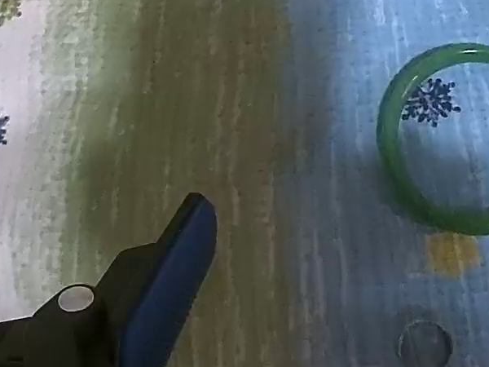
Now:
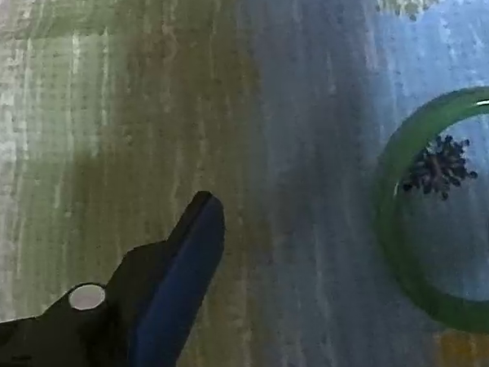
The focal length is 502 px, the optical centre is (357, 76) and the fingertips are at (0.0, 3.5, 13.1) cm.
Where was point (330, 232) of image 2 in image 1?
[343, 149]
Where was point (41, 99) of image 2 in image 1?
[103, 39]
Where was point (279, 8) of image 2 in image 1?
out of view
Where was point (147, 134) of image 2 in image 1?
[194, 70]
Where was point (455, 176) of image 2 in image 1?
[443, 109]
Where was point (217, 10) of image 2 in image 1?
out of view
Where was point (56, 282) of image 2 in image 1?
[108, 188]
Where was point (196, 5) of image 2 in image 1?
out of view
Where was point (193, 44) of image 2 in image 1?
[237, 1]
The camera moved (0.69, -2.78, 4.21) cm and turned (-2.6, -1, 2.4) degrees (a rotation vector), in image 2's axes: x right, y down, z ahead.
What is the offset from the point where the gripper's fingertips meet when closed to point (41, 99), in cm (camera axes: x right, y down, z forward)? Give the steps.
Same point in image 1: (103, 39)
Lens distortion: too large to triangulate
Depth ≈ 15.2 cm
Right of the camera ≈ -11.2 cm
Down from the camera ≈ 0.8 cm
From the fingertips = (right, down, depth) - fingertips = (-11.2, 0.8, 15.2) - (0.0, 3.5, 13.1) = (-11.2, -2.7, 2.1) cm
Between the fingers? no
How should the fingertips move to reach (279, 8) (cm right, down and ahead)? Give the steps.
Same point in image 1: out of view, so can't triangulate
Depth ≈ 16.7 cm
Right of the camera = (x - centre x) · depth / focal length = (279 - 357) · 16.7 / 502 = -2.6 cm
Down from the camera = (y - centre y) · depth / focal length = (8 - 76) · 16.7 / 502 = -2.3 cm
From the fingertips = (right, down, depth) - fingertips = (-2.6, -2.3, 16.7) - (0.0, 3.5, 13.1) = (-2.6, -5.8, 3.6) cm
Between the fingers? no
